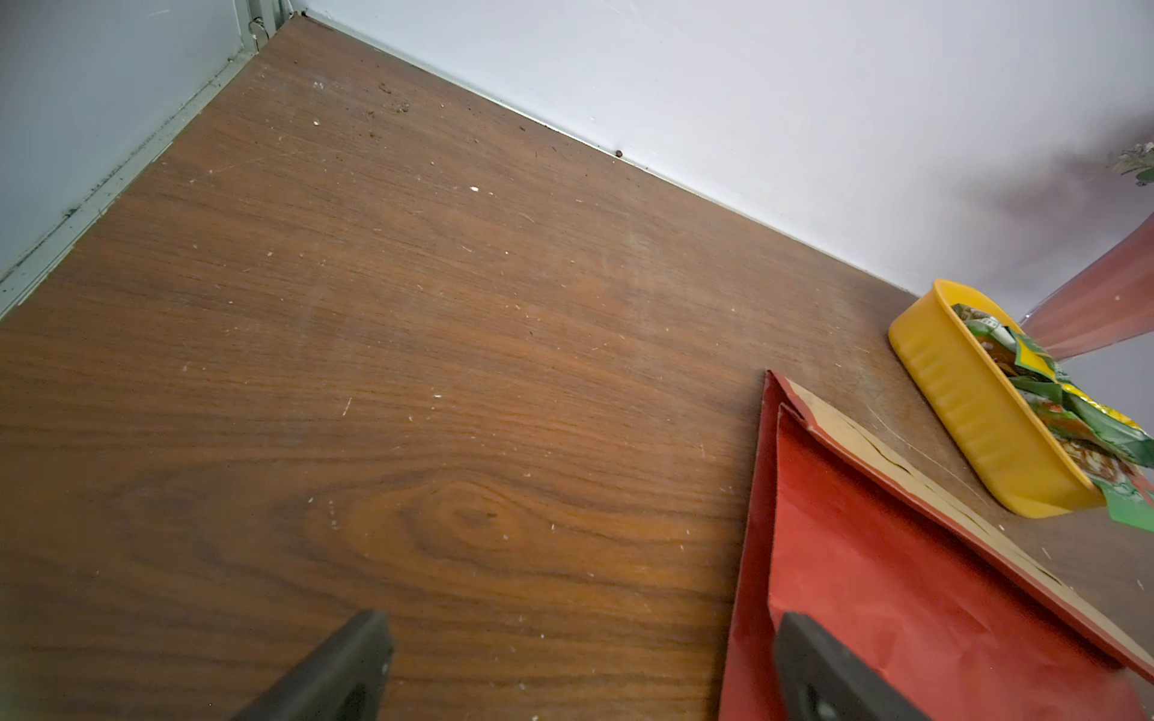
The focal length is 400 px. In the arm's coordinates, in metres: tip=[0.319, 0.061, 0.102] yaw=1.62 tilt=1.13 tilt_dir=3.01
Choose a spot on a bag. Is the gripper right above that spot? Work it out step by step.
Bag: pixel (875, 593)
Where the gripper would land: (498, 639)
Error right in the image ≈ 0.212 m
Error up in the image ≈ 0.026 m
Image right, in the arm's axes = (cos(yaw), sin(yaw)) = (cos(1.62), sin(1.62)) = (-0.049, 0.999)
Image up, in the arm's axes = (-sin(yaw), cos(yaw)) = (-0.999, -0.049)
Move = error right × image right + error up × image up = 0.212 × (-0.049, 0.999) + 0.026 × (-0.999, -0.049) = (-0.036, 0.211) m
New position = tip + move = (0.319, 0.061) + (-0.036, 0.211) = (0.283, 0.272) m
Length of the move = √((-0.036)² + 0.211²) = 0.214 m
Lined up (within 0.02 m)? 0.214 ≥ 0.02, so no
